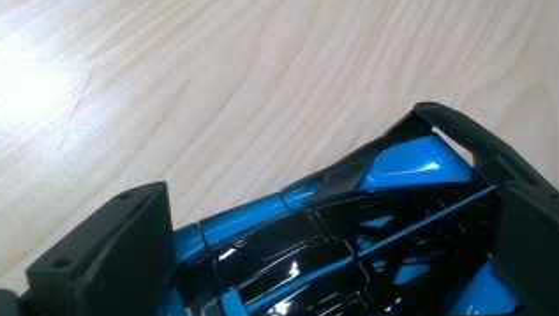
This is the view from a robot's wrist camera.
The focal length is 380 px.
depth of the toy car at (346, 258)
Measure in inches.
3.3in, roughly.
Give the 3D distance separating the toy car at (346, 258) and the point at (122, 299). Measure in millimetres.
Approximately 46mm.
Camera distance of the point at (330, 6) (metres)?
0.208m, roughly.
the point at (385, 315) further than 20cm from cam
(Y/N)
N
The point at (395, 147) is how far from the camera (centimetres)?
Approximately 11.3cm.
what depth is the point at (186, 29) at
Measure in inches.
Close to 7.6in.
